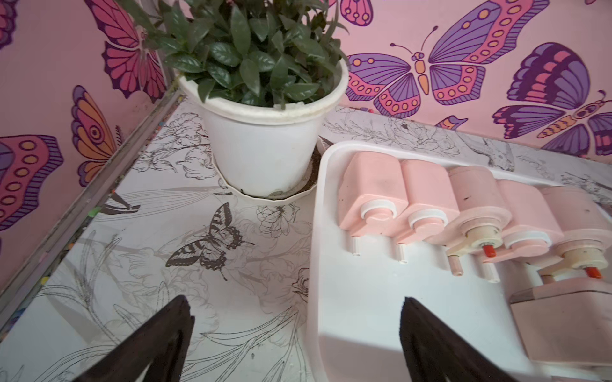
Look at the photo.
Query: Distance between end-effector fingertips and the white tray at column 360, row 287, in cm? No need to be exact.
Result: Approximately 17 cm.
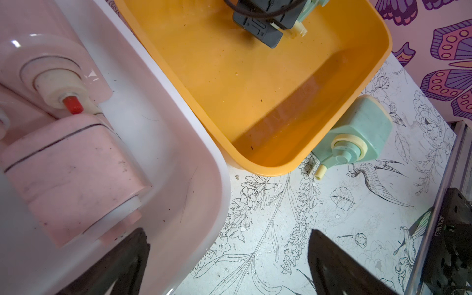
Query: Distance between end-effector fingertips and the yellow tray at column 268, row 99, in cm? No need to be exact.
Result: Approximately 20 cm.
